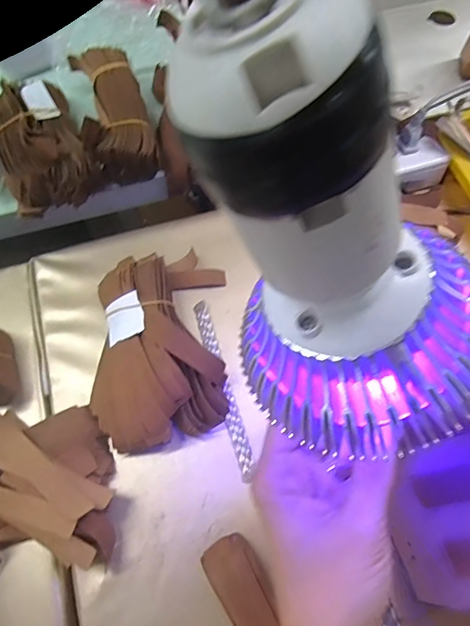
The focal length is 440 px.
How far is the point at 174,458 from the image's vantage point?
37.5cm

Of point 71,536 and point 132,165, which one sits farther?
point 132,165

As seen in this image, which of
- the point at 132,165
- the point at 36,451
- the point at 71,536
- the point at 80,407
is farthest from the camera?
the point at 132,165

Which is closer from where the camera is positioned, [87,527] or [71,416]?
[87,527]

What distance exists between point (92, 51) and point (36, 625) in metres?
0.560

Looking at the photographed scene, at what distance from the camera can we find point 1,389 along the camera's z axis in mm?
373

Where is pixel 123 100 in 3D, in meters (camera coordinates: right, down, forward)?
(-0.118, -0.224, 0.459)

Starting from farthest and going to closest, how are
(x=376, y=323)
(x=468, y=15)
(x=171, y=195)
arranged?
(x=468, y=15)
(x=171, y=195)
(x=376, y=323)

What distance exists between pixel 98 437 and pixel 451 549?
10.74 inches

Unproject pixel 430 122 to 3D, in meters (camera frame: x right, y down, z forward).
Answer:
(0.211, -0.206, 0.470)

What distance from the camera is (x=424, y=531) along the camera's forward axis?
29.1 centimetres

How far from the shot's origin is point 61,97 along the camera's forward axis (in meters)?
0.503

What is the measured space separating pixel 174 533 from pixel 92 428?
0.357 ft

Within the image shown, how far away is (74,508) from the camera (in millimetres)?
326

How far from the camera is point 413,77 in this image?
534 mm

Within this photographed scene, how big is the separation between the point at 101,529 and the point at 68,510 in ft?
0.097

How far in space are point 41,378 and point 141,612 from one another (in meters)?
0.220

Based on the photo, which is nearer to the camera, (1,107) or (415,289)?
(415,289)

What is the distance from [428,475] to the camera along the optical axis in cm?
28.3

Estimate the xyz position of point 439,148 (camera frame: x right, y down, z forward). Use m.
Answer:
(0.223, -0.180, 0.476)

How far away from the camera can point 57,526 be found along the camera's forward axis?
31.5 centimetres

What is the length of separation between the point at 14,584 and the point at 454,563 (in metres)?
0.324

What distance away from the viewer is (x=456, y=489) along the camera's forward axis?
0.270 meters
